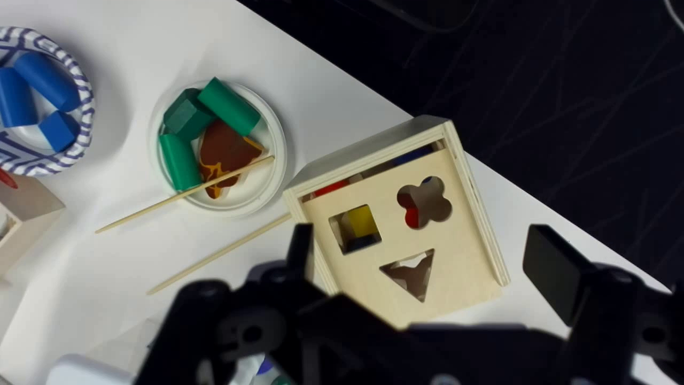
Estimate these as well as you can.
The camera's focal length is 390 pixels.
### Is it point 410,198 or the plate seen at 281,142 that's farther from the camera?
plate seen at 281,142

### What depth would a depth sensor at the camera report for the spot seen at 85,107, in centimetres? Leave out the unit.
39.2

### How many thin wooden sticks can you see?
Two sticks.

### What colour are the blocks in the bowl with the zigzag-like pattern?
The blocks in that bowl are blue.

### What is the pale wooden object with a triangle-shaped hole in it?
It is a wooden shape-sorter box.

